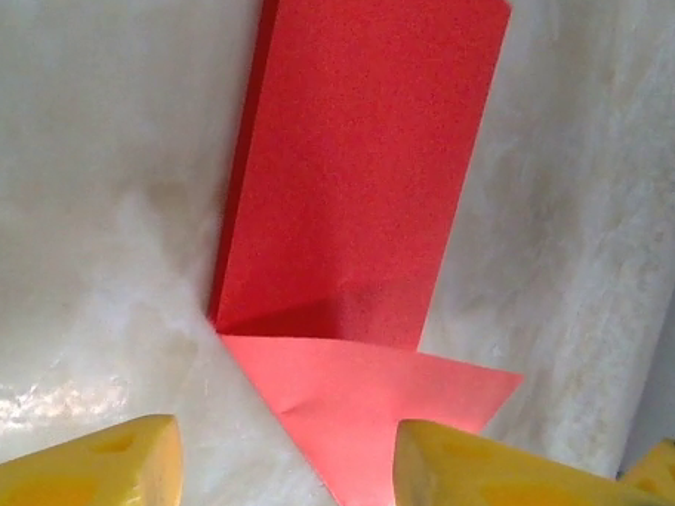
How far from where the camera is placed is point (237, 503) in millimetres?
163

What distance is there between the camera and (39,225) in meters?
0.10

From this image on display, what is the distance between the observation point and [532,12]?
0.728 ft

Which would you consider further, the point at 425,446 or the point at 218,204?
the point at 218,204

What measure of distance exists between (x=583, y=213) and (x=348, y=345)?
212mm

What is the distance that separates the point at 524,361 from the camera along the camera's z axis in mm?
321

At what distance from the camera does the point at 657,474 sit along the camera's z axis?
0.553 ft

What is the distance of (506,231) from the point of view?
0.26 metres

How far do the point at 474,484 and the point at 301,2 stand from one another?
10.5 centimetres

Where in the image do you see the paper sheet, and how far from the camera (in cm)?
(367, 156), 16.5 cm

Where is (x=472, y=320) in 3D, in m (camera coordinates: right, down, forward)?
(0.057, 0.028, 0.254)

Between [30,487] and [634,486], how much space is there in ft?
0.52

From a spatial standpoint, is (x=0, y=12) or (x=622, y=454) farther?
(x=622, y=454)

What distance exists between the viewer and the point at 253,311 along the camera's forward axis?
14.4cm

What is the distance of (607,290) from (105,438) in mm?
403

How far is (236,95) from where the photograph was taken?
4.90 inches

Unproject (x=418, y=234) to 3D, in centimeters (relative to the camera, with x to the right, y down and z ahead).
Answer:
(2.6, -0.6, 19.7)

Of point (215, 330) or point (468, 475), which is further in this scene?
point (215, 330)
